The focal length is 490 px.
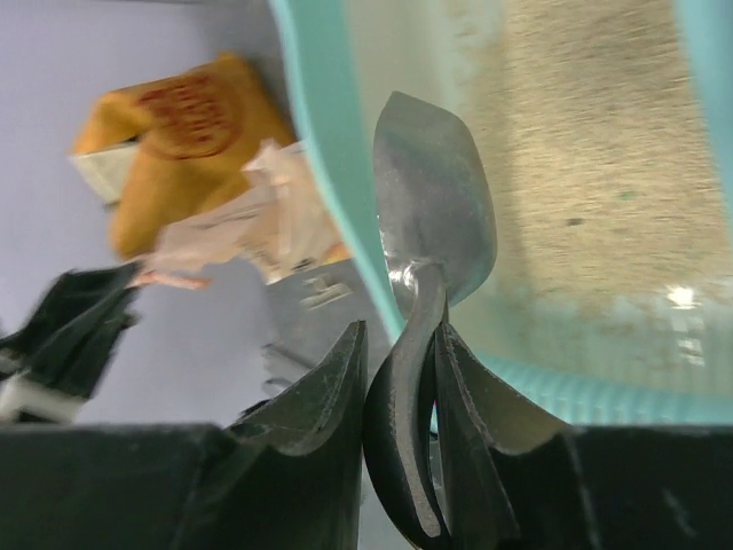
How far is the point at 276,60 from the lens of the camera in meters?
0.723

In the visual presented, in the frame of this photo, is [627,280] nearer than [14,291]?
Yes

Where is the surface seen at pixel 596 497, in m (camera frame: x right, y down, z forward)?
(0.016, 0.015, 0.033)

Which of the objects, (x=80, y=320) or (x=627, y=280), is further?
(x=80, y=320)

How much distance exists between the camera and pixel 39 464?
0.034 m

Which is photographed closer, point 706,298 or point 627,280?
point 706,298

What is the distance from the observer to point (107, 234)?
3.126ft

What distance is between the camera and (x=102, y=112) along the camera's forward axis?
708 mm

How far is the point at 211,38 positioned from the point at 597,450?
103.0cm

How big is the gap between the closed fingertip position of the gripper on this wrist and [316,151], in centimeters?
23.9

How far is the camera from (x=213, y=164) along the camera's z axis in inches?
26.98

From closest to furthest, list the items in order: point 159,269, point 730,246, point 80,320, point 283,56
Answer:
1. point 730,246
2. point 159,269
3. point 80,320
4. point 283,56

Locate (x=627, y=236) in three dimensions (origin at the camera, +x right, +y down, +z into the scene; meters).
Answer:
(0.178, -0.026, 0.323)

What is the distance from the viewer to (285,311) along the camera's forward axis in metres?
0.949

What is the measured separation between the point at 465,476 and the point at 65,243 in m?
1.010

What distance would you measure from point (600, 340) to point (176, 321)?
0.866 meters

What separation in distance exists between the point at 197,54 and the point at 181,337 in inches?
22.26

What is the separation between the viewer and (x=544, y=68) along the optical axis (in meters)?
0.342

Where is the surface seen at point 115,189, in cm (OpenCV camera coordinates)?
(-41.1, -14.1, 84.7)

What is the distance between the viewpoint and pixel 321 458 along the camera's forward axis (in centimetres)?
6.8

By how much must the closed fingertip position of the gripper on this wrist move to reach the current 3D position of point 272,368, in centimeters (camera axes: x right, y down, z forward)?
(-21.4, 18.6, 95.1)

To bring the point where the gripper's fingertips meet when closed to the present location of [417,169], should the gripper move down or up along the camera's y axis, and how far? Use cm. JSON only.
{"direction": "up", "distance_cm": 5.4}

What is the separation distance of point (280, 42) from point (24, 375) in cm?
51.7

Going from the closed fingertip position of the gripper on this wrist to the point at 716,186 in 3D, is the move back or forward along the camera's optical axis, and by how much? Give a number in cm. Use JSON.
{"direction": "forward", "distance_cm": 12.2}

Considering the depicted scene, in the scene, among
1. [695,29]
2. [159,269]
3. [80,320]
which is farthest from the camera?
[80,320]

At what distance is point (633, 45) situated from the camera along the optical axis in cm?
28.5

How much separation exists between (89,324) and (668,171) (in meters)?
0.457
